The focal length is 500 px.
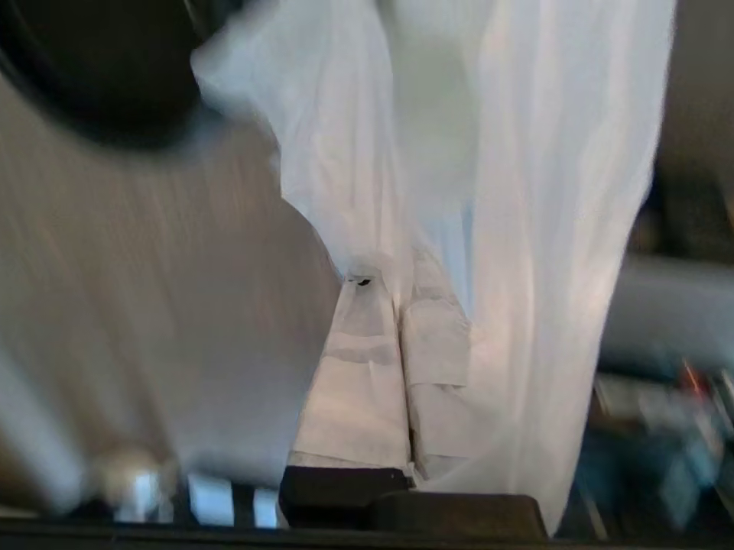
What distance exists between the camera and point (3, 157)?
0.747 meters

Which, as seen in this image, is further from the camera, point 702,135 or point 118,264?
point 118,264

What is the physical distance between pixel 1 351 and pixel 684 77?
4.089 feet

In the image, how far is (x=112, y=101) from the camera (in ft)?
1.371

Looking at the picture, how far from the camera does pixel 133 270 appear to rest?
80.9cm

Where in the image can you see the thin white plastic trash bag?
[467, 191]

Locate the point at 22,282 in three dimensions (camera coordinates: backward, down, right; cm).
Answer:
(-87.1, 1.3, -63.0)

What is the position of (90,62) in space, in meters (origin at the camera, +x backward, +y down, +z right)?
(-0.407, -0.180, -0.234)

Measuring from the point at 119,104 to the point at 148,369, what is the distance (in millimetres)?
585

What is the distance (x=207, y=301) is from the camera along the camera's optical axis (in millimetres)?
787

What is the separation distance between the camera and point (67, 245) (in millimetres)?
808

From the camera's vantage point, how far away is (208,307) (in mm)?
791

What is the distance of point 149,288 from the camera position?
82.1 centimetres

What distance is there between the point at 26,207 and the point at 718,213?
99.6cm

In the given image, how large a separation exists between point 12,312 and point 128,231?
362 millimetres

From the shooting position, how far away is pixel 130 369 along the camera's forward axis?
89.5cm
